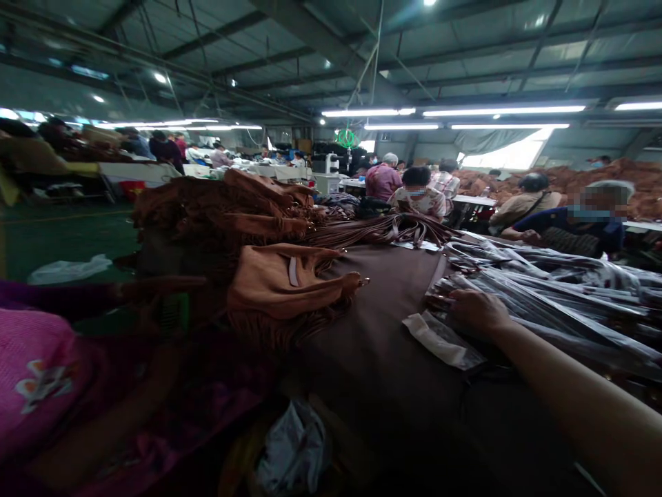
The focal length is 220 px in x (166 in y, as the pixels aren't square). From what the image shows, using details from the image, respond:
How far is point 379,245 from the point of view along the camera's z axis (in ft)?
2.783

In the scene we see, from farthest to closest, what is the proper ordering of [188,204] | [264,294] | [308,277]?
1. [188,204]
2. [308,277]
3. [264,294]

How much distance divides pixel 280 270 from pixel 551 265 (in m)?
0.974

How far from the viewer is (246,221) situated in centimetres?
73.6

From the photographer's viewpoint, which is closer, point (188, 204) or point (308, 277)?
point (308, 277)

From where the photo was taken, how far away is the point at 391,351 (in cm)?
37.7

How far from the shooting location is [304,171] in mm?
5928

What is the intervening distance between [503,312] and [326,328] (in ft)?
1.073

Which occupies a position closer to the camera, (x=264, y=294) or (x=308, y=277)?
(x=264, y=294)

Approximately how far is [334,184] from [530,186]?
2.237 m

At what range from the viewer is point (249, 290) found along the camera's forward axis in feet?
1.438

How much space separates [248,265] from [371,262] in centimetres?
37.0

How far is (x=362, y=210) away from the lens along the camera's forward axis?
1.185 meters

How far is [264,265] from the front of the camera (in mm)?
534

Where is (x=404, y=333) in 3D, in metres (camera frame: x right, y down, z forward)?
(0.147, 0.224, 0.416)

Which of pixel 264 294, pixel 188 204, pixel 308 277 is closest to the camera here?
pixel 264 294

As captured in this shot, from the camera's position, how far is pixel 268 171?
5218 mm

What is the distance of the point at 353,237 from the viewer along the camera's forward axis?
0.863 metres

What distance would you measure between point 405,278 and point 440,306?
15.3 centimetres

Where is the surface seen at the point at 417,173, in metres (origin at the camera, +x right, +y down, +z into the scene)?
(0.594, -0.678, 1.402)

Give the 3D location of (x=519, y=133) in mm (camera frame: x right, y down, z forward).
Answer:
(6239, -5048, 6301)

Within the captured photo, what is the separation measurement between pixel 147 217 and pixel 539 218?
202.6 cm
